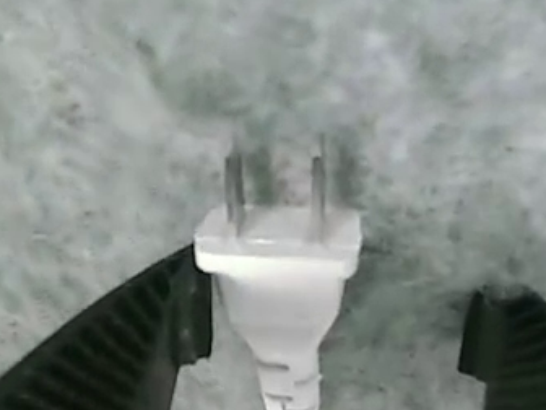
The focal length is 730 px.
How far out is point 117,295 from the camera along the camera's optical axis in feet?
0.356

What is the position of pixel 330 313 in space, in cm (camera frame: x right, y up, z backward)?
(0.8, -1.5, -10.5)

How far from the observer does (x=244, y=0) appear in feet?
0.317

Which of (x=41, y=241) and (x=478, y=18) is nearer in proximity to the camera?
(x=478, y=18)

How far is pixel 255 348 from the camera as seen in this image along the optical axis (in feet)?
0.371

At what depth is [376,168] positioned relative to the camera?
0.353ft

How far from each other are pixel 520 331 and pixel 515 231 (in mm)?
15

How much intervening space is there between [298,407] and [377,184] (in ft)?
0.134

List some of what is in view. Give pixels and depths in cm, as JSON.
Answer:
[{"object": "white two-prong plug", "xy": [275, 269], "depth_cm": 10.2}]

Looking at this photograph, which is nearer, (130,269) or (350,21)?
(350,21)

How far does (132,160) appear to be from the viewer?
0.114 metres

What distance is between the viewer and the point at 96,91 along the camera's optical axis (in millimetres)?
109

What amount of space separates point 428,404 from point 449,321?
0.77 inches

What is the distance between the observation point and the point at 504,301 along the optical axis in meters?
0.112

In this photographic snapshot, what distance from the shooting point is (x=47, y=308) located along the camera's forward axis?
0.446 feet

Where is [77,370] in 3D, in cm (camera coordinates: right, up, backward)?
(-2.5, -2.1, -9.7)

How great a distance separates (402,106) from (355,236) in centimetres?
1.9

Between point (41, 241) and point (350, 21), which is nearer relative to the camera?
point (350, 21)
